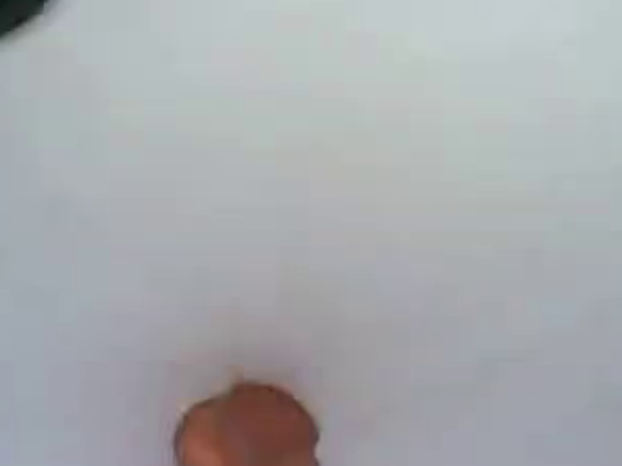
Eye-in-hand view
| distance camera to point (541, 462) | 23.0 cm. |
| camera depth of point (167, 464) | 23.5 cm. |
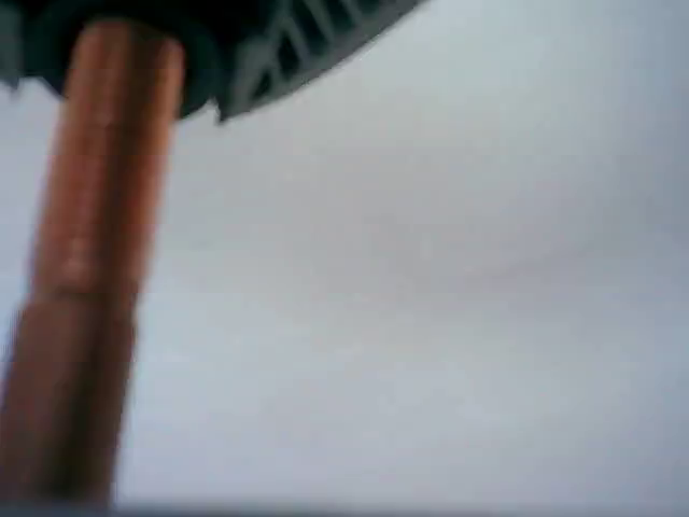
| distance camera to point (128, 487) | 22.4 cm. |
